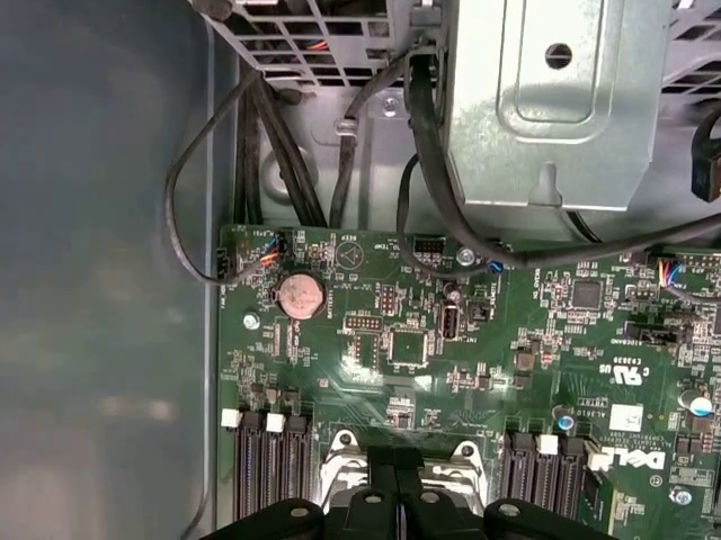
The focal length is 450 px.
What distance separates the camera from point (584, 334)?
0.624ft

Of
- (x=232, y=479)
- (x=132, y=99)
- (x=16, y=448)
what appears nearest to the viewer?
(x=16, y=448)

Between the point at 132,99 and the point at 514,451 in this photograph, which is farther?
the point at 514,451

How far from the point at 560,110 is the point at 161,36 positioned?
0.133 meters

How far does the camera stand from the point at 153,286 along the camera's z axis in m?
0.159

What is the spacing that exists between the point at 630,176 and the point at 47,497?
168mm

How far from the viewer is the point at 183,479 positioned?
0.621 ft

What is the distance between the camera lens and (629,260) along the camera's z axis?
7.26 inches

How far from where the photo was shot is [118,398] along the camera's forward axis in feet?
0.469

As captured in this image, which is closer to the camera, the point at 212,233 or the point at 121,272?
the point at 121,272

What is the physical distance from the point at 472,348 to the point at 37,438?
0.513ft

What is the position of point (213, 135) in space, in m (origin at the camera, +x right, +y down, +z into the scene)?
(-0.064, -0.062, 0.195)

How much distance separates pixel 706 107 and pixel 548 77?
0.443 ft

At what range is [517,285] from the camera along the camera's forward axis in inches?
7.52

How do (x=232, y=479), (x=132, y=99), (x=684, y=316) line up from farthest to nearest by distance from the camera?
(x=232, y=479)
(x=684, y=316)
(x=132, y=99)

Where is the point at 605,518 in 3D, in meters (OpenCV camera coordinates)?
(0.094, 0.092, 0.167)

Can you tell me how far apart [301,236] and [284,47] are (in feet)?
0.251

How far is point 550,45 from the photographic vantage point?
0.104m

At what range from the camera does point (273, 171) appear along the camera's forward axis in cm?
21.3

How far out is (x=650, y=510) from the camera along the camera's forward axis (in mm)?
195

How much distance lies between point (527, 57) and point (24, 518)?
6.53 inches

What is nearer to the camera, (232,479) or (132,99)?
(132,99)

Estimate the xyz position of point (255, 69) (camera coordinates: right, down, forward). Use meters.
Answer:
(-0.042, -0.083, 0.178)
